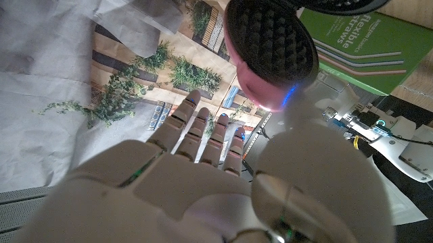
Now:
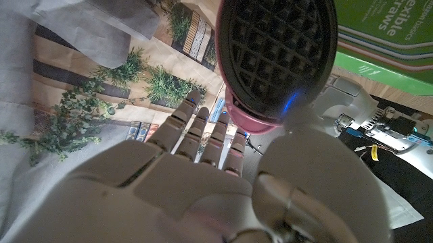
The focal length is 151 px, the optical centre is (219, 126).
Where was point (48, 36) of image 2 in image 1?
[103, 32]
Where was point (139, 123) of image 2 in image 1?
[163, 103]
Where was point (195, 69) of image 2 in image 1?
[212, 59]
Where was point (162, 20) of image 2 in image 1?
[185, 17]
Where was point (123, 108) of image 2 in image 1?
[152, 90]
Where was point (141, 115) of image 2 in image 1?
[165, 97]
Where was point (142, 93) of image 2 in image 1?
[167, 78]
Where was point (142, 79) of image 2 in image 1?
[167, 66]
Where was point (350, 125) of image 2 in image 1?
[334, 117]
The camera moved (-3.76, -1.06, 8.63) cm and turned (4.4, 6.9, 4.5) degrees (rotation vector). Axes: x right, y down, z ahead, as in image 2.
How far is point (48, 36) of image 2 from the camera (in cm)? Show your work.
In image 1: (103, 32)
Lens distortion: small, but non-square pixels can throw off triangulation
Estimated depth ≈ 33.7 cm
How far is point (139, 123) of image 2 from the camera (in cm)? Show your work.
In image 1: (163, 103)
Lens distortion: small
Without the rotation = (163, 103) rotated by (-4.4, -6.9, -4.5) degrees = (141, 119)
Shift in y = 119 - 123 = -4 px, too small to triangulate
Estimated depth ≈ 53.0 cm
